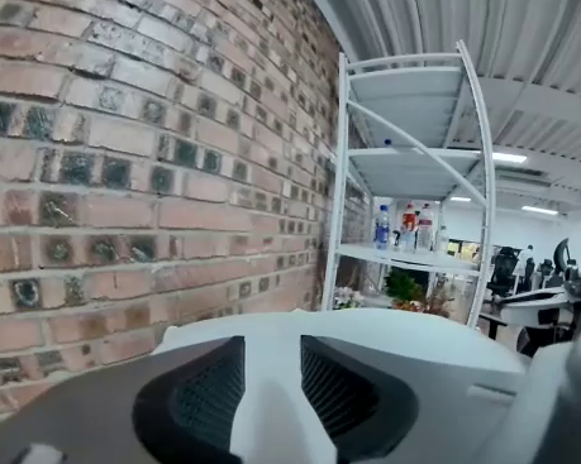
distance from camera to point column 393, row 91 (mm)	816
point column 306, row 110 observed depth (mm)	675
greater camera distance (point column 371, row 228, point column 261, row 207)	point column 371, row 228
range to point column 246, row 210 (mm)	466
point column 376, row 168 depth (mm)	924
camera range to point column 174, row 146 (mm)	298
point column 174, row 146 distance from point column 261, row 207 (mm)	268
